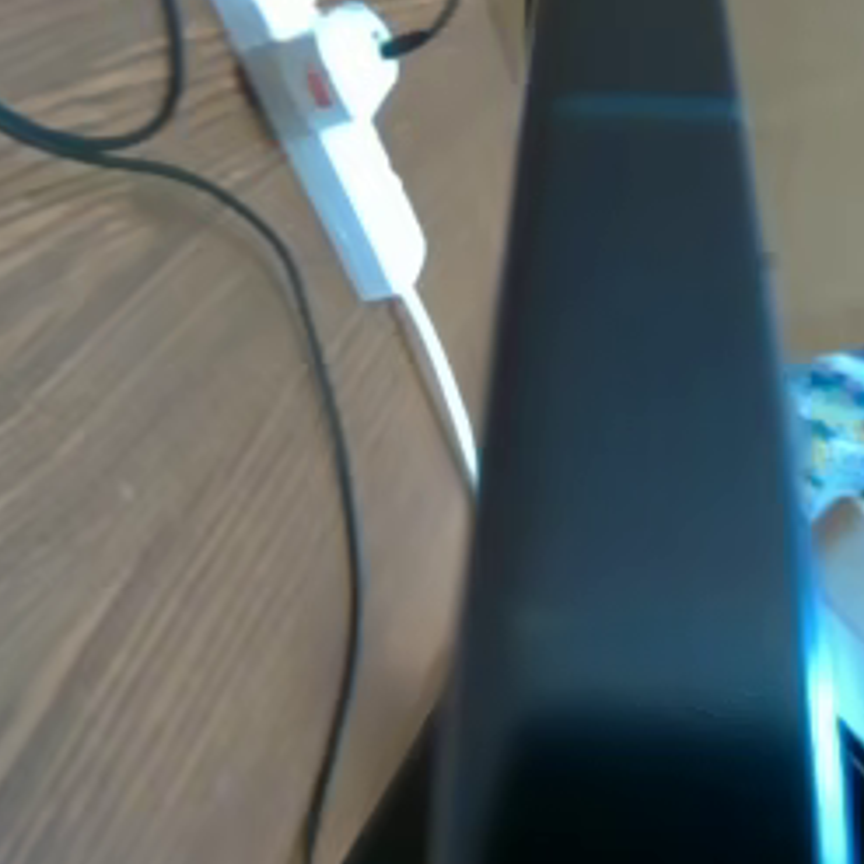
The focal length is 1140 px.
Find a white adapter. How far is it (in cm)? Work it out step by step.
Pixel: (309, 54)
Opposite edges: (274, 127), (396, 66)
Span in the image = sqrt((396 - 274)**2 + (127 - 66)**2) = 136 px
True span ~ 6.7 cm
Depth = focal length * true span / span in the image = 1140 * 6.7 / 136 = 56.2 cm
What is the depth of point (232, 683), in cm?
45.1
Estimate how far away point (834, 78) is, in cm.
89.1
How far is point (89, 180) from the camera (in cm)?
43.1
